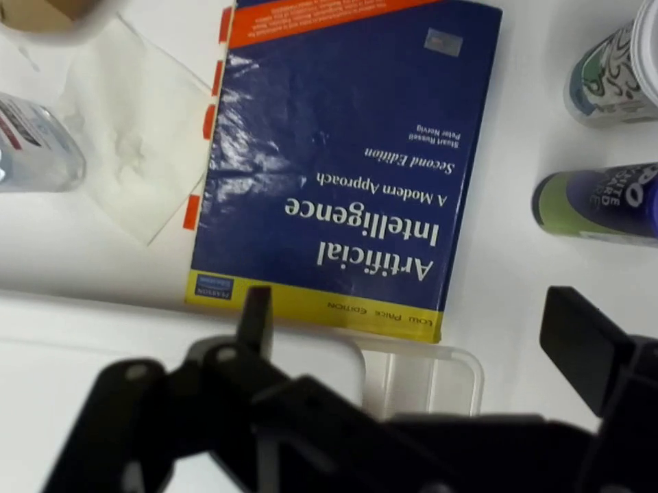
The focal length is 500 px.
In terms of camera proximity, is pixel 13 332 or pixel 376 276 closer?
pixel 13 332

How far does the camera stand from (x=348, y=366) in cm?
28.0

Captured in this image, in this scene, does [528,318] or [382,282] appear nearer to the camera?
[382,282]

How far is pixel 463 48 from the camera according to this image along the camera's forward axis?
35.0 cm

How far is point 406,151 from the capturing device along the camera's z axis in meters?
0.351

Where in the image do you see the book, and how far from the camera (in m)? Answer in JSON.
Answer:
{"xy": [340, 185], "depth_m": 0.349}

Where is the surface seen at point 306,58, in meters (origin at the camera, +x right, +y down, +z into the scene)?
(-0.016, -0.128, 0.343)

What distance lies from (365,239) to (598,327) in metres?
0.227

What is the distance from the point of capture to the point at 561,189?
1.210ft

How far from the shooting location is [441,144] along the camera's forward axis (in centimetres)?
35.2

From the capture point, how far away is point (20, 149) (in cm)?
28.2

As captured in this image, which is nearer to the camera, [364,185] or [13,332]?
[13,332]

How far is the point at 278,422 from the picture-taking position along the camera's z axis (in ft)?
0.291

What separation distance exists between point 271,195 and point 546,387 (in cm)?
27.9

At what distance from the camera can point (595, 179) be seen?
334mm

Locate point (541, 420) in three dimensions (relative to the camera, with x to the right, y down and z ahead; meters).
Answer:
(0.041, 0.034, 0.098)

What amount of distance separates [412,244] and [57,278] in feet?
0.891

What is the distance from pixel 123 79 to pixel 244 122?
0.108m
